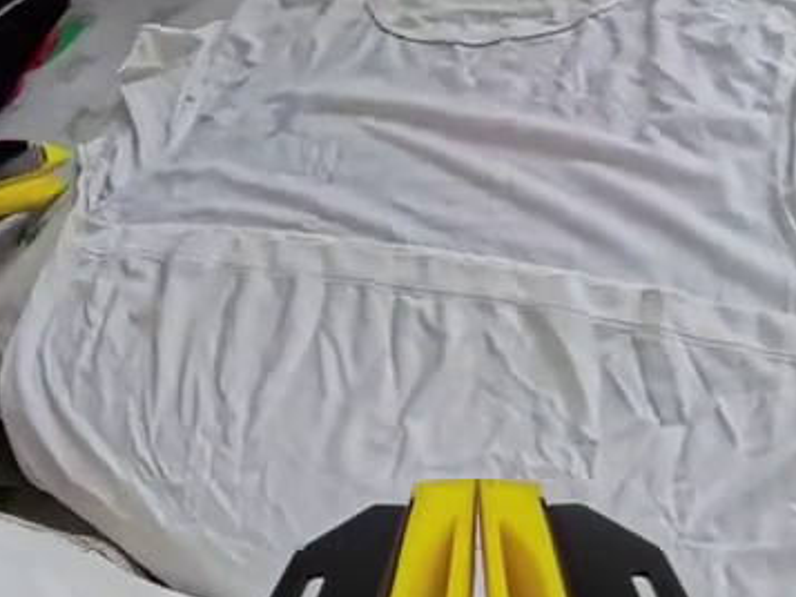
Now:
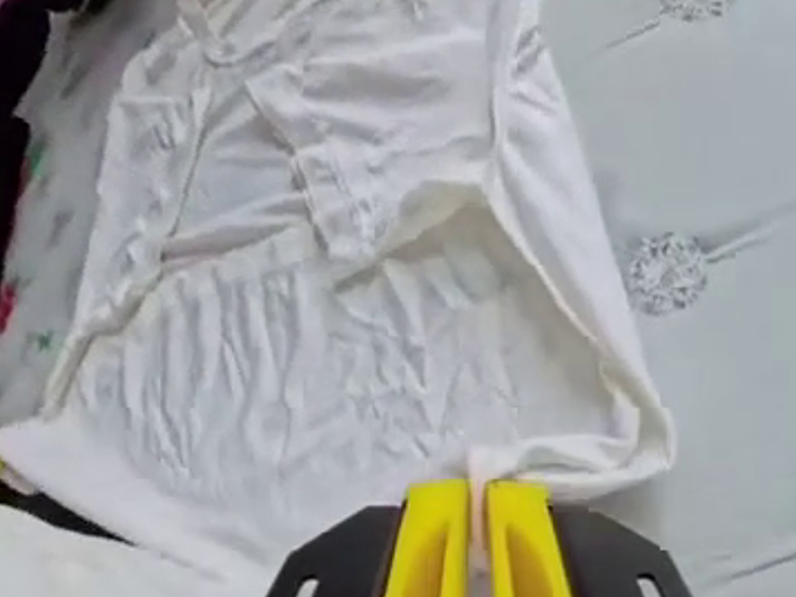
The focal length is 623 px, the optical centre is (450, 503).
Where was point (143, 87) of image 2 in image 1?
[274, 17]
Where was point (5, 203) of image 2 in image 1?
[14, 68]
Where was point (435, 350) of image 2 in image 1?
[597, 437]
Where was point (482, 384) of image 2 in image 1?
[641, 485]
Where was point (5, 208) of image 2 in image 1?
[12, 73]
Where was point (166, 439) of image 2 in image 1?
[206, 410]
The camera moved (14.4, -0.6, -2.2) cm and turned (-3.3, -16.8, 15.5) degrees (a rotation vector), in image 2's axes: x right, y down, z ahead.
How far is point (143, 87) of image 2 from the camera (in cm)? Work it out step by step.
In image 1: (274, 17)
Lens distortion: too large to triangulate
Depth ≈ 46.4 cm
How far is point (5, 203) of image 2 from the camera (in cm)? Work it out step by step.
In image 1: (14, 68)
Lens distortion: too large to triangulate
Depth ≈ 69.0 cm
